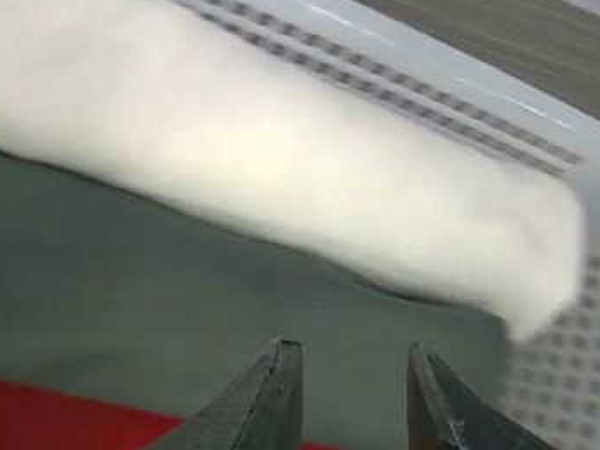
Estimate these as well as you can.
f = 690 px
1. I'm trying to figure out if point (426, 268) or point (11, 117) is closer to the camera. Which?
It looks like point (11, 117) is nearer.
2. What's the range from the camera to point (496, 435)?
That's 8.8 centimeters.
3. Estimate, in the real 3D scene, the distance from point (230, 63) to point (496, 435).
I get 21.0 centimeters.
